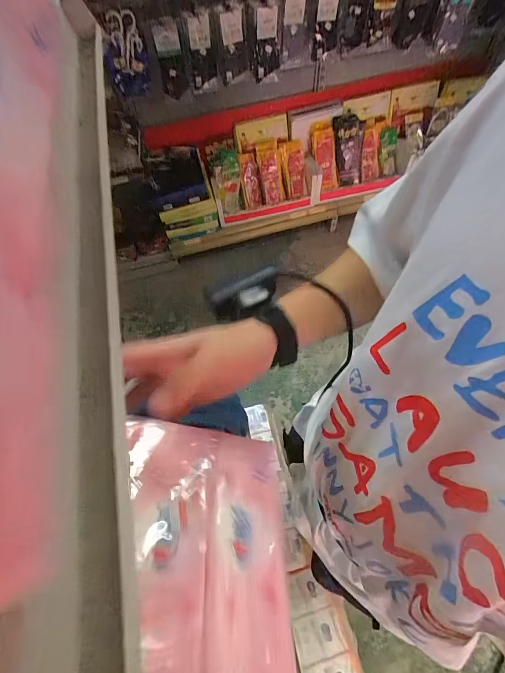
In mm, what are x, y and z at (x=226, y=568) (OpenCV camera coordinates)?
(-17, 153, 229)

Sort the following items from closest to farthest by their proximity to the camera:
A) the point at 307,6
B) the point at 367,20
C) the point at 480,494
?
the point at 480,494 < the point at 307,6 < the point at 367,20

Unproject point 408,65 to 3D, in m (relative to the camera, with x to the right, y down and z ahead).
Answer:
(0.671, -1.164, 1.493)

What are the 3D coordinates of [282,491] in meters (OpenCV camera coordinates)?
(0.085, 0.444, 0.995)

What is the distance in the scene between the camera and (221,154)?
1.64 meters

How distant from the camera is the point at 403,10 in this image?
1255 millimetres

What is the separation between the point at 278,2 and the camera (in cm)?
111.5

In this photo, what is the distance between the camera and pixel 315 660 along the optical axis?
0.82 metres

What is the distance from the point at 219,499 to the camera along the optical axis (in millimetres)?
259

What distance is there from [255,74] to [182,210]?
0.63 meters

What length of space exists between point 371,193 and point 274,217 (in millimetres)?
524

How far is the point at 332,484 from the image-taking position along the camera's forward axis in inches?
14.09

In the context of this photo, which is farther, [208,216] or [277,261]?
[277,261]

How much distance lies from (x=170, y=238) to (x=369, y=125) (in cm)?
110.9

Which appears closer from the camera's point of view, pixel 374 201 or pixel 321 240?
pixel 374 201

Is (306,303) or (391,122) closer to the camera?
(306,303)

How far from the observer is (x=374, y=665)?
3.744 feet

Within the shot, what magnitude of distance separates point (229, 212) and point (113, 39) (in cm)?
76.2

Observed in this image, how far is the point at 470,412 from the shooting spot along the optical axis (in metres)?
0.21

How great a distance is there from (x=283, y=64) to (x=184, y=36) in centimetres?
40.2

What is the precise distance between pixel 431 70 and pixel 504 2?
0.29 meters

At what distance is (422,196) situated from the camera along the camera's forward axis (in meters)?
0.29

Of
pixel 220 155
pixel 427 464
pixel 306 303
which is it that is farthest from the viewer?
pixel 220 155
